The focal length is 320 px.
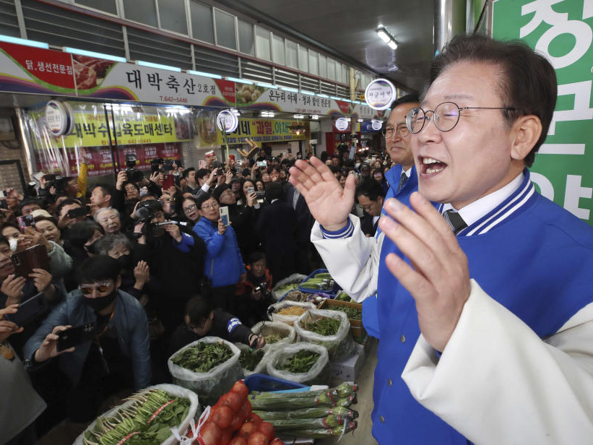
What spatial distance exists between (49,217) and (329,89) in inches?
560

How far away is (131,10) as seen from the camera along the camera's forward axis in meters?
7.51

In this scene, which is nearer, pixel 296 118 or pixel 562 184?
pixel 562 184

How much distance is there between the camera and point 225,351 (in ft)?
7.79

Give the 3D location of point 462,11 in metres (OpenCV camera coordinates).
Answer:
(2.00, -2.53, 3.82)

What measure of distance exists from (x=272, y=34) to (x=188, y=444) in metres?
12.8

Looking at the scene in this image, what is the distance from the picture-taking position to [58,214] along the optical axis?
4.25m

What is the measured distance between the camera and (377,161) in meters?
9.77

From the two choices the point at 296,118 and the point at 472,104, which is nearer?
the point at 472,104

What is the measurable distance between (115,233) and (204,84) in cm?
687

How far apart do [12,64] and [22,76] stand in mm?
202

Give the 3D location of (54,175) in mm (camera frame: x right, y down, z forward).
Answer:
(-4061, -795, 5327)

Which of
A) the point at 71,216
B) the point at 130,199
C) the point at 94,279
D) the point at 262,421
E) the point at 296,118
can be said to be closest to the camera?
the point at 262,421

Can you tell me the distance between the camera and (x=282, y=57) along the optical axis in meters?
12.2

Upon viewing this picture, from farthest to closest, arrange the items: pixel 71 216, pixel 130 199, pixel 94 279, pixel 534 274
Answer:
pixel 130 199 > pixel 71 216 > pixel 94 279 > pixel 534 274

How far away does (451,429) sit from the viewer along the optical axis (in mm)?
955

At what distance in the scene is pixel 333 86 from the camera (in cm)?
1582

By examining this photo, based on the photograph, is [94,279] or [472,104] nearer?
[472,104]

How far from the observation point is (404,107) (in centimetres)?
243

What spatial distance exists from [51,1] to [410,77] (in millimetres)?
17366

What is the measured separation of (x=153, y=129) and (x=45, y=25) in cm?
278

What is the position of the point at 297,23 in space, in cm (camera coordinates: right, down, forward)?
(4, -524, 837)

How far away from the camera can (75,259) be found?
2.99m
